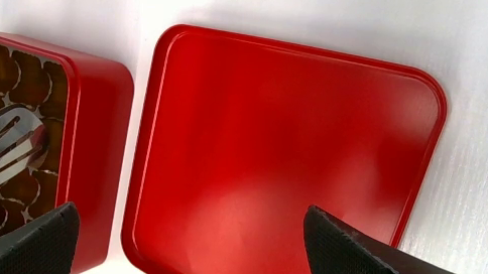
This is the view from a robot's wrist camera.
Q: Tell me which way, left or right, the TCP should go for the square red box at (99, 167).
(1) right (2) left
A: (2) left
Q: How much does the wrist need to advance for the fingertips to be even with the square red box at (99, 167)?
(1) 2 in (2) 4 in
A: (2) 4 in
